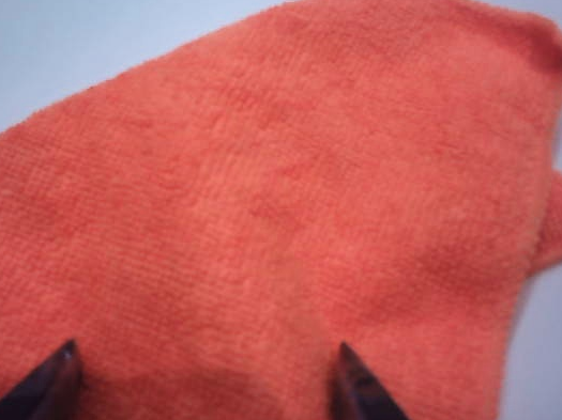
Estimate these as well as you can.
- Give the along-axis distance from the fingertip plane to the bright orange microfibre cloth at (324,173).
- 0.037 m
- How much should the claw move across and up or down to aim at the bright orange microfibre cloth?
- right: 0.026 m, then up: 0.021 m
